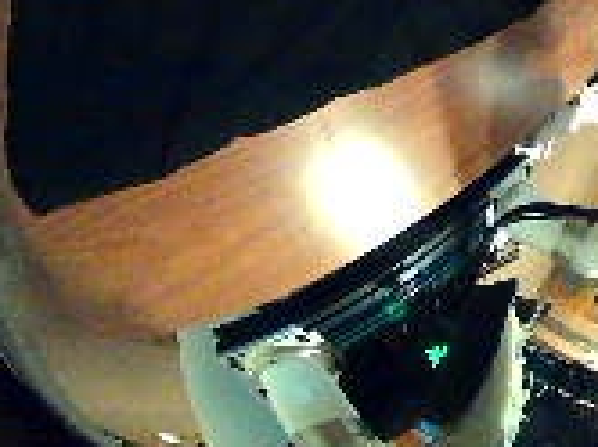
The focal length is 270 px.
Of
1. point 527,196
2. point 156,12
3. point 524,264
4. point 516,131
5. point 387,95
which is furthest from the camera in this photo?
point 524,264

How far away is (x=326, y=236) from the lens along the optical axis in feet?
0.798

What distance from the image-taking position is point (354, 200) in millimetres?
230

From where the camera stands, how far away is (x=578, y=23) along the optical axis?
0.634 ft

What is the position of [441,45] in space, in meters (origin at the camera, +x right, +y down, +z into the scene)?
(0.101, -0.121, 0.150)

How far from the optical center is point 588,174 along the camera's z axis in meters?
2.411

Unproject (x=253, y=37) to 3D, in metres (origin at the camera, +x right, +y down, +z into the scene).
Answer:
(-0.029, -0.088, 0.121)

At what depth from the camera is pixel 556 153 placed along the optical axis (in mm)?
1832

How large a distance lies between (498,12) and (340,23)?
159mm

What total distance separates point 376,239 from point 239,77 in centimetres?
19.2

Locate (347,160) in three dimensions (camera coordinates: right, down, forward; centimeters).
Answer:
(3.5, -4.6, 20.5)

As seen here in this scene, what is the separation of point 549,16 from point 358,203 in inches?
13.28

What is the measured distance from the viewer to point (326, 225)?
0.237 meters

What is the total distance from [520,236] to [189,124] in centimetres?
50.3

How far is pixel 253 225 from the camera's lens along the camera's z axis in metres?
0.217

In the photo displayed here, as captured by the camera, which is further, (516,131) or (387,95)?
(516,131)

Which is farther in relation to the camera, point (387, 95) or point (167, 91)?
point (387, 95)

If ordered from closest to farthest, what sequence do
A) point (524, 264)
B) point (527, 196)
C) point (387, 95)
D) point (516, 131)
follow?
point (387, 95), point (516, 131), point (527, 196), point (524, 264)

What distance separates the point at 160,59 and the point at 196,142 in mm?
46

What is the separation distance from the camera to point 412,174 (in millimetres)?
236

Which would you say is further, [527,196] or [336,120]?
[527,196]

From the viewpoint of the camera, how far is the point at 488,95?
0.212m
